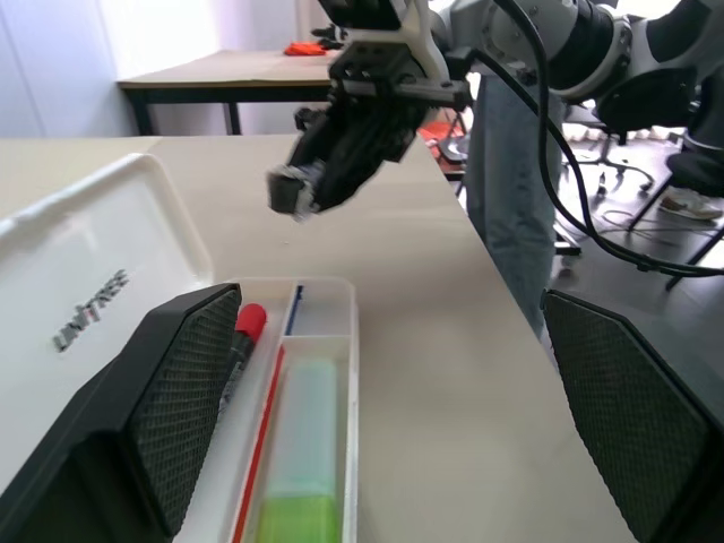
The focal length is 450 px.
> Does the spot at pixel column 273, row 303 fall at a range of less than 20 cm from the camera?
No.
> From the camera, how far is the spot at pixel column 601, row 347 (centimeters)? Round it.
Close to 8 cm.
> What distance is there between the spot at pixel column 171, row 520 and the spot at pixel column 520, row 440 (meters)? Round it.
That's roughly 0.15 m.
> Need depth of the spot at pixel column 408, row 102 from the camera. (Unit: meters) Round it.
Roughly 0.24 m from the viewpoint.
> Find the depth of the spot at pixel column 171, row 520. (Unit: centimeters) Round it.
I'd say 7 cm.
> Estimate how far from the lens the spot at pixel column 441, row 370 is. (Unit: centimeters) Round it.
It's about 22 cm away.
